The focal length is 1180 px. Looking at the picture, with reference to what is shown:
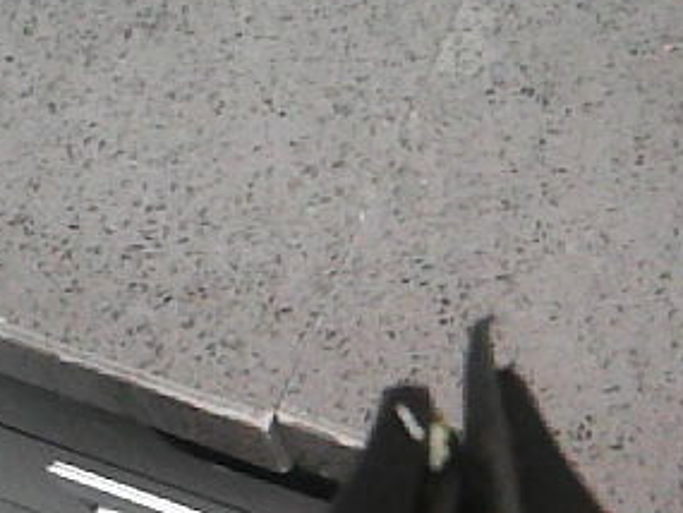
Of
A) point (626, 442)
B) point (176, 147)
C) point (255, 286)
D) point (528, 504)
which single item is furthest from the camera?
point (176, 147)

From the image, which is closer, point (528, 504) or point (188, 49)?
point (528, 504)

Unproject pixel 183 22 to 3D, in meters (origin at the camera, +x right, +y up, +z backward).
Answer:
(-0.047, 0.069, -0.350)

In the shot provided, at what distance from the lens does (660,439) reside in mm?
282

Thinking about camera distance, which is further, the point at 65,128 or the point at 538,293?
the point at 65,128

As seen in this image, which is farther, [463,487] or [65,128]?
[65,128]

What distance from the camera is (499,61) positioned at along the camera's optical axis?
1.097 ft

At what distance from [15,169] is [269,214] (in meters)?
0.072

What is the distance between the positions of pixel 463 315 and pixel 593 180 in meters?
0.053

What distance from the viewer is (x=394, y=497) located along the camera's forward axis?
0.091 metres

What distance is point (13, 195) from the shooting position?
1.075 feet

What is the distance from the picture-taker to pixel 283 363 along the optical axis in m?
0.299

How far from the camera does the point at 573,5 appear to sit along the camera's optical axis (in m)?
0.341

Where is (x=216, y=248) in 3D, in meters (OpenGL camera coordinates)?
(-0.033, 0.002, -0.315)

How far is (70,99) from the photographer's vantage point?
340mm

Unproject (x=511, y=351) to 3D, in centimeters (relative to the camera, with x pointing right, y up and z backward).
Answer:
(4.2, -2.4, -29.5)

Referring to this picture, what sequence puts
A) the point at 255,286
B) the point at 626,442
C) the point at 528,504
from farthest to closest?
the point at 255,286
the point at 626,442
the point at 528,504

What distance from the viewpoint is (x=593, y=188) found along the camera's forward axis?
1.027 feet

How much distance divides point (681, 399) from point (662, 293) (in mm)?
28

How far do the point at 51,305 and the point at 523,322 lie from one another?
4.75 inches

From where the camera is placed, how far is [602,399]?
287 millimetres

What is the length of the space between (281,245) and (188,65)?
0.066 meters

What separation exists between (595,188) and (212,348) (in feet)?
0.357
